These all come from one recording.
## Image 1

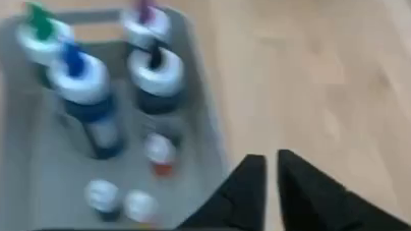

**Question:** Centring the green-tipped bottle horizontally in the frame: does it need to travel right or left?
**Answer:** Right

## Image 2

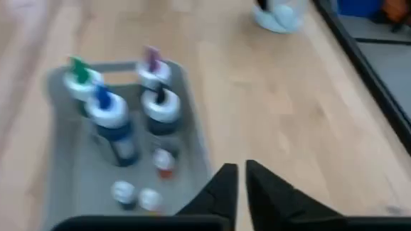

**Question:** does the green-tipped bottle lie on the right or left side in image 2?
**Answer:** Left

